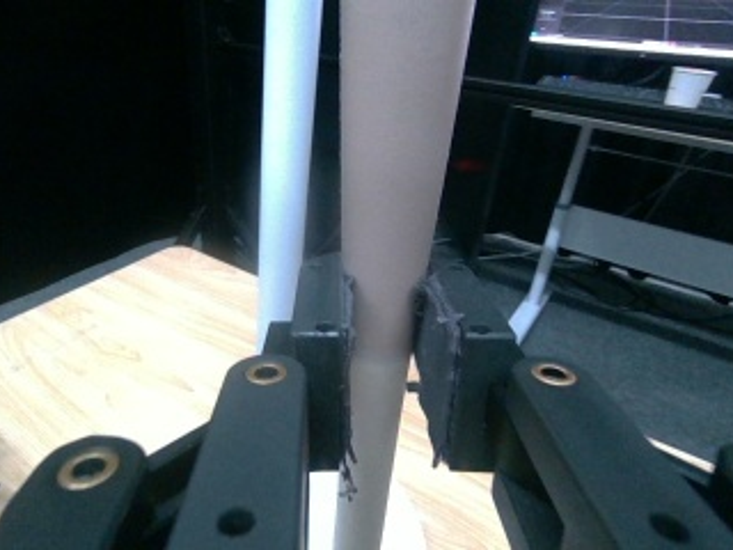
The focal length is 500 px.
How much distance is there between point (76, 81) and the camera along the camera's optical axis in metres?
1.343

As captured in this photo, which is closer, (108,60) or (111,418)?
(111,418)

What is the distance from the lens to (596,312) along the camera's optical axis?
1.871 m

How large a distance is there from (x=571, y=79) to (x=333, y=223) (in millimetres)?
864

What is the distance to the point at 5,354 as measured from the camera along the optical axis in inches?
18.20

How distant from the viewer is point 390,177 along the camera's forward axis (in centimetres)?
7.9

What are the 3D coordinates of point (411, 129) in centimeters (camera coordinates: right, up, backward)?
(0.7, 2.2, -7.5)

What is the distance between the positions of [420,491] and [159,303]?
362mm

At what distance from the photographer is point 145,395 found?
0.440 m

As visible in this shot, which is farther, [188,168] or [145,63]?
[188,168]

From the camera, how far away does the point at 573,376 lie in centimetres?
7.1

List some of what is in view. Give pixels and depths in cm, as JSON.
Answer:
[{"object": "paper cup", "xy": [688, 83], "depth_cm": 102.8}, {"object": "white pole", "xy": [289, 147], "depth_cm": 17.1}]

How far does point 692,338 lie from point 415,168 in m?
2.056

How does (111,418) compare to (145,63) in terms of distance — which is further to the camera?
(145,63)

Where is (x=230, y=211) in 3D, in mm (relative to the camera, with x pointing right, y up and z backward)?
(-452, 208, -1620)

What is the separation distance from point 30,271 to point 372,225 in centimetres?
166.1

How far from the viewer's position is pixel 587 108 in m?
0.987

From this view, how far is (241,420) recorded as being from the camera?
60 millimetres
